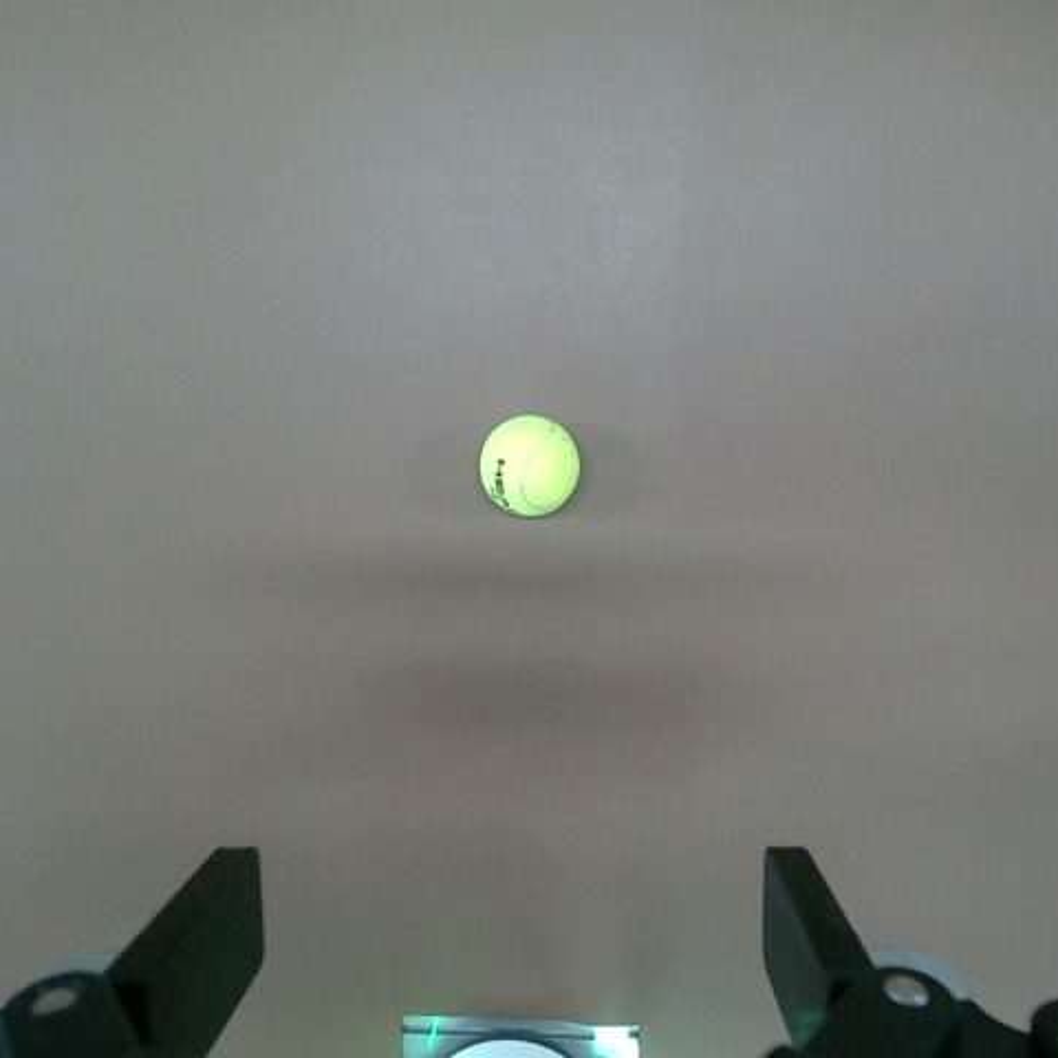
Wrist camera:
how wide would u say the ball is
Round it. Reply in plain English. The ball is approximately 3in in width.
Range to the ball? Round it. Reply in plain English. As far as I can tell, the ball is 21in from the camera.
